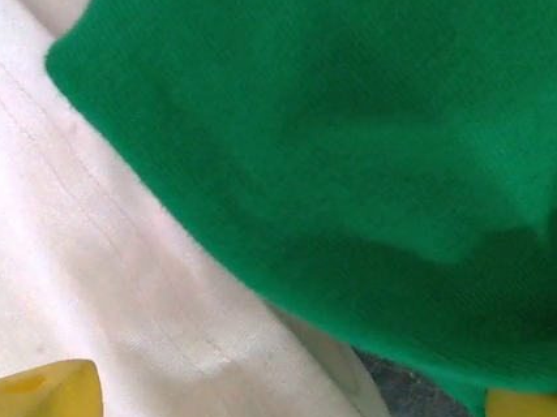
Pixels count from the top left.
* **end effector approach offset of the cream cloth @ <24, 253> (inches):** 2
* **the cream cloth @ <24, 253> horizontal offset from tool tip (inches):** left by 3
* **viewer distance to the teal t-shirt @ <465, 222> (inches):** 3
